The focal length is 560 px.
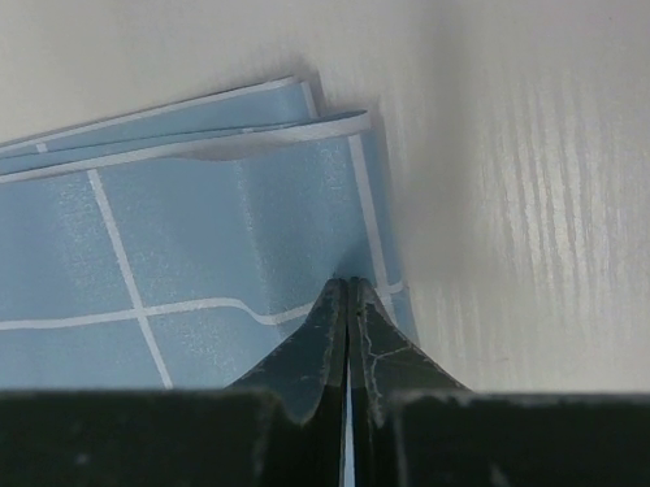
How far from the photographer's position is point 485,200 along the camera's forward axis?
14.3 centimetres

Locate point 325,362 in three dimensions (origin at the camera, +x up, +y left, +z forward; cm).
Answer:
(-1.9, 0.0, 8.9)

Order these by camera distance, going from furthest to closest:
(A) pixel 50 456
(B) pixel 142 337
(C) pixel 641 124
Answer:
(B) pixel 142 337 > (C) pixel 641 124 > (A) pixel 50 456

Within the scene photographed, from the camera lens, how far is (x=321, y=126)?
5.48 inches

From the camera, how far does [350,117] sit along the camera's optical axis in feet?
0.45

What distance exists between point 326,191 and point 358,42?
38mm

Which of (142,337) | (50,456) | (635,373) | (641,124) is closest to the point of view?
(50,456)

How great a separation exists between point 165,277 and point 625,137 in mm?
130

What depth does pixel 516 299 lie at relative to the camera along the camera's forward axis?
15.2 centimetres

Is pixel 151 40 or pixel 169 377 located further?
pixel 169 377

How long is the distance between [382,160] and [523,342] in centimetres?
6.5

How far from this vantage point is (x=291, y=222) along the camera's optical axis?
151 millimetres

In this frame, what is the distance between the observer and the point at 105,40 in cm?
14.6

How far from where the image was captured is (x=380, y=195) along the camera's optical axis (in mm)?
146

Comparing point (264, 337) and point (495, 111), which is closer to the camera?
point (495, 111)

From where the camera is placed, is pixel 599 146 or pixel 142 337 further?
pixel 142 337

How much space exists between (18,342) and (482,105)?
163 mm

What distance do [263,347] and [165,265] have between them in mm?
37

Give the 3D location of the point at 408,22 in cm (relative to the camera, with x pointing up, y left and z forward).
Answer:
(5.3, -2.0, 13.1)

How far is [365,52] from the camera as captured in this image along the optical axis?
13.5 cm

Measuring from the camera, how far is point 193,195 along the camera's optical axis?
0.15 metres

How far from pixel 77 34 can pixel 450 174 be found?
104mm

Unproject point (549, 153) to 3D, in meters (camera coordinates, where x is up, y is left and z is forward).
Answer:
(0.022, -0.056, 0.136)
